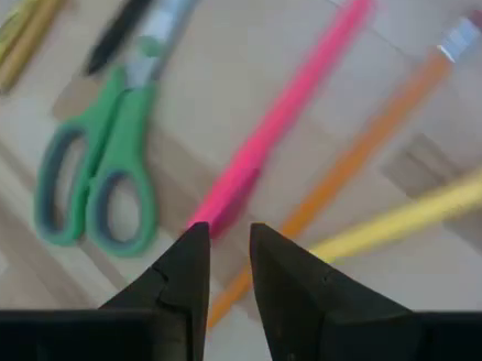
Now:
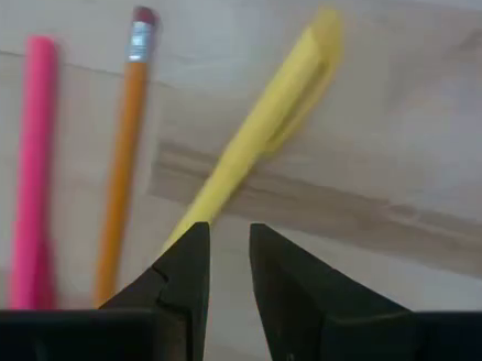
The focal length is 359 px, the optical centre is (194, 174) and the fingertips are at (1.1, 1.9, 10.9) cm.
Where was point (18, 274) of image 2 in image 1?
[222, 184]
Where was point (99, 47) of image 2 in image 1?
[412, 26]
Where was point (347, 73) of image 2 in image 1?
out of view
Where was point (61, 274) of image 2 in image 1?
[254, 200]
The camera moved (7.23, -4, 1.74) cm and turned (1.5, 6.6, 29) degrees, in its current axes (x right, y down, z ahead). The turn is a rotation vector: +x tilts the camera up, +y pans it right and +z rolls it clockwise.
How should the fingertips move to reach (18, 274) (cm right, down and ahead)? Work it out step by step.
Same point in image 1: (222, 184)
Lens distortion: small
Corrected for the turn = (222, 184) rotated by (-1.5, -6.6, -29) degrees = (186, 188)
Parallax in x = 186 - 18 = 168 px
Pixels from centre = 186 - 194 = -8 px
Depth = (focal length · move right - pixels from centre · move ahead) / parallax = (359 · 7.23 - (-8) · 1.74) / 168 = (2595.57 - (-13.92)) / 168 = 2609.49 / 168 = 15.5 cm
Right of the camera = (x - centre x) · depth / focal length = (18 - 194) · 15.5 / 359 = -7.6 cm
Down from the camera = (y - centre y) · depth / focal length = (274 - 174) · 15.5 / 359 = 4.3 cm
From the fingertips = (right, down, depth) - fingertips = (-7.6, 4.3, 15.5) - (1.1, 1.9, 10.9) = (-8.7, 2.4, 4.6) cm
Is that point where the fingertips would close? no
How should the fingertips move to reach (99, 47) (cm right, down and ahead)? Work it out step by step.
Same point in image 1: (412, 26)
Lens distortion: small
Corrected for the turn = (412, 26) rotated by (-1.5, -6.6, -29) degrees = (270, -29)
Parallax in x = 270 - 99 = 171 px
Pixels from centre = 270 - 194 = 76 px
Depth = (focal length · move right - pixels from centre · move ahead) / parallax = (359 · 7.23 - 76 · 1.74) / 171 = (2595.57 - 132.24) / 171 = 2463.33 / 171 = 14.4 cm
Right of the camera = (x - centre x) · depth / focal length = (99 - 194) · 14.4 / 359 = -3.8 cm
Down from the camera = (y - centre y) · depth / focal length = (47 - 174) · 14.4 / 359 = -5.1 cm
From the fingertips = (right, down, depth) - fingertips = (-3.8, -5.1, 14.4) - (1.1, 1.9, 10.9) = (-4.9, -7.0, 3.5) cm
Is that point where the fingertips would close? no
